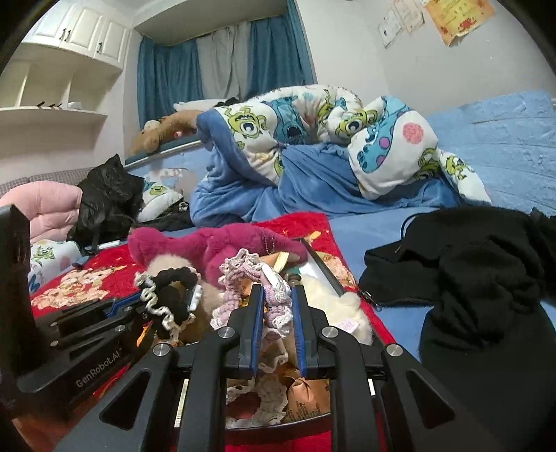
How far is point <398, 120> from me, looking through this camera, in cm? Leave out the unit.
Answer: 56.5
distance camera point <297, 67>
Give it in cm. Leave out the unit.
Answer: 144.5
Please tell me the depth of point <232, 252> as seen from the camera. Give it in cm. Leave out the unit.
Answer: 23.0
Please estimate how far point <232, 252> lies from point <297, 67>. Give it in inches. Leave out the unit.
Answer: 76.3
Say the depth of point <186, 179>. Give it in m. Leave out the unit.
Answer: 1.287
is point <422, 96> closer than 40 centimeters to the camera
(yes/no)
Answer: no
